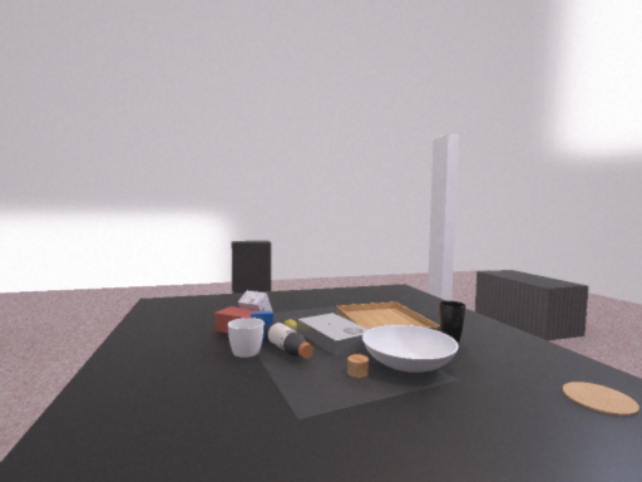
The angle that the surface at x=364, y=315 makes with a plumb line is 88°.
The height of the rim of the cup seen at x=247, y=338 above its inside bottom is 58 millimeters.
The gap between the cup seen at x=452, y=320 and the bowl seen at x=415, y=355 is 68 millimeters.
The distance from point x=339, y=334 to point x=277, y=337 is 139 millimeters.
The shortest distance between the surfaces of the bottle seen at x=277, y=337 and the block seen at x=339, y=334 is 48 millimeters.
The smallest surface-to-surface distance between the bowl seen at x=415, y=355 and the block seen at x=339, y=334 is 12 millimeters.
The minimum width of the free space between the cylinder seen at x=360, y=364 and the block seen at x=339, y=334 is 69 millimeters.
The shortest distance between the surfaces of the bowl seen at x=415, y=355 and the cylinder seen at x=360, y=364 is 13 millimeters.
